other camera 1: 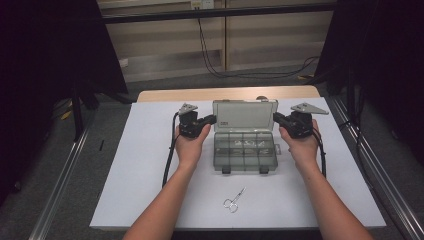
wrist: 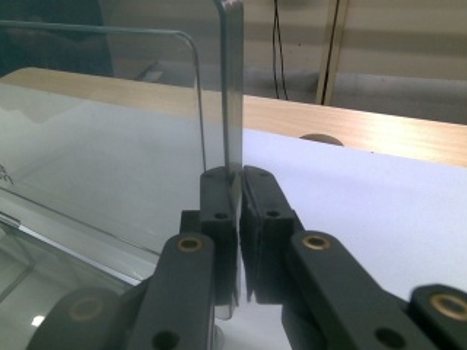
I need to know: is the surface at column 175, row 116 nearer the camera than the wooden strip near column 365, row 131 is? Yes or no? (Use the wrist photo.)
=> Yes
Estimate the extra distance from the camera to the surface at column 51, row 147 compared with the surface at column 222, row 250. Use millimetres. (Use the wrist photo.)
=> 86
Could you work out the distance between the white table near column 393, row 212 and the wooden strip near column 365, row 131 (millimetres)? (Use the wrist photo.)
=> 137
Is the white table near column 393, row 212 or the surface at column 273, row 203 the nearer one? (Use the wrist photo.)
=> surface at column 273, row 203
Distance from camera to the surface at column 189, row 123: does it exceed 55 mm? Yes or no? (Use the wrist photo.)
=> Yes
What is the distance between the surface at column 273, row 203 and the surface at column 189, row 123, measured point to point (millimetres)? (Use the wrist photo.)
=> 37
